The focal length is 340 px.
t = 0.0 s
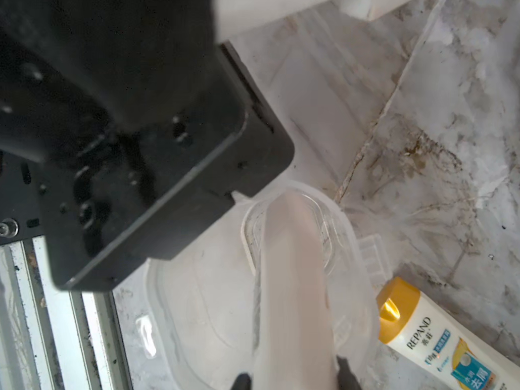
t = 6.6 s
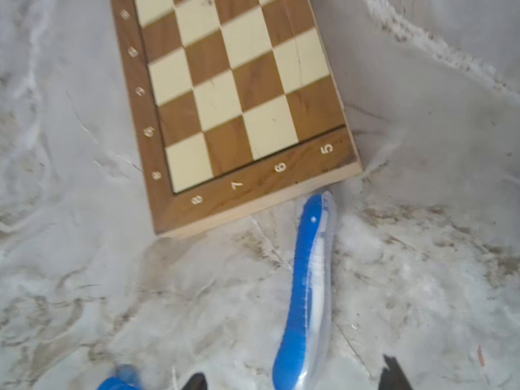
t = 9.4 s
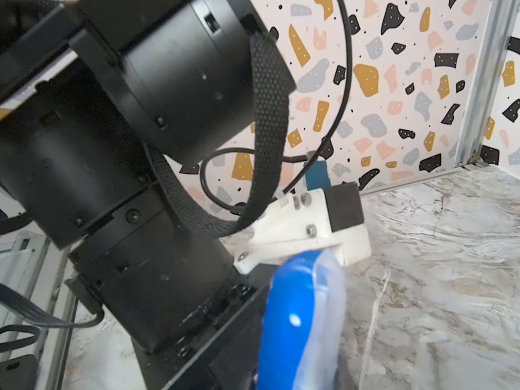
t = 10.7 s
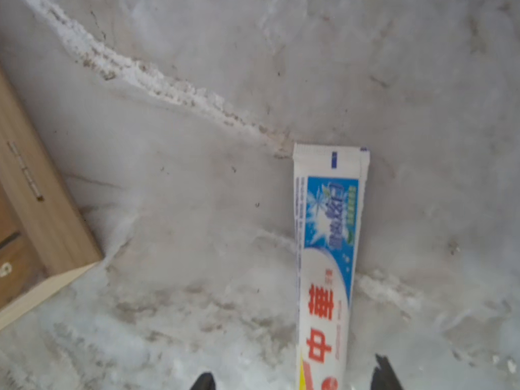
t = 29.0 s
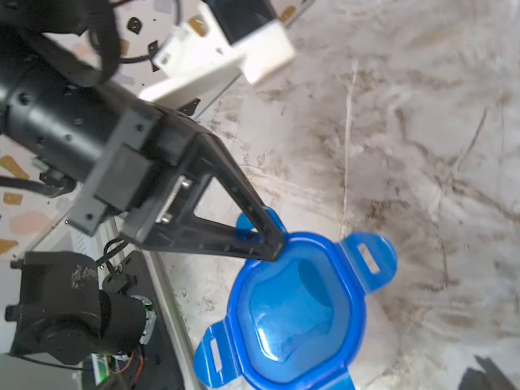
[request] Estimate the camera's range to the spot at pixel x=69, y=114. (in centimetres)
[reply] 18.0
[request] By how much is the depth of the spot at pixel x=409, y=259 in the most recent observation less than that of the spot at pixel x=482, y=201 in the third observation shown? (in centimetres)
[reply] 21.2
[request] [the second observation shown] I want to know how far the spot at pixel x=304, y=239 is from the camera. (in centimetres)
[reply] 18.3
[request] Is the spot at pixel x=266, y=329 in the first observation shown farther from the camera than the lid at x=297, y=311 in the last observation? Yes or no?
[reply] no
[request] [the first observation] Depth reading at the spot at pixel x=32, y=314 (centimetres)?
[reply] 28.4
